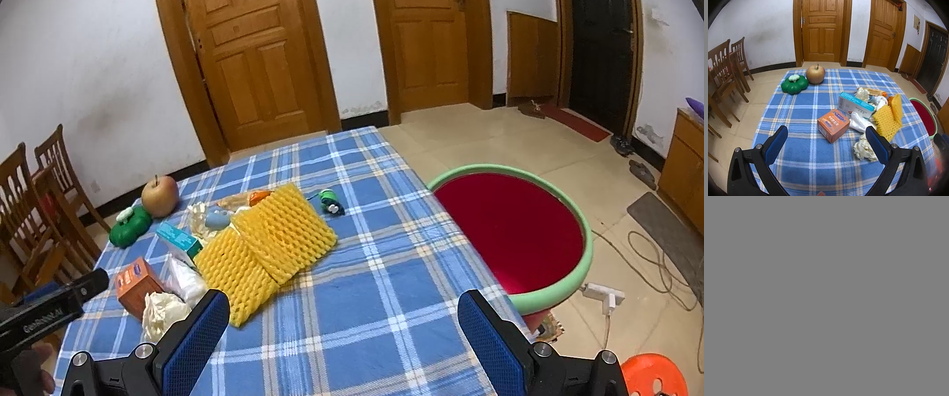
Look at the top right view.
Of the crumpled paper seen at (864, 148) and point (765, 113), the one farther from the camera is point (765, 113).
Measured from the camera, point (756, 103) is 100 cm away.
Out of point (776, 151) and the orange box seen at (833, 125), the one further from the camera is the orange box seen at (833, 125).
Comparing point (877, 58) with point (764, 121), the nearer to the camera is point (764, 121).
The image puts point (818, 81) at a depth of 32 cm.
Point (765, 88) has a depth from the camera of 121 cm.
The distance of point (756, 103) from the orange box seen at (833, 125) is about 130 cm.
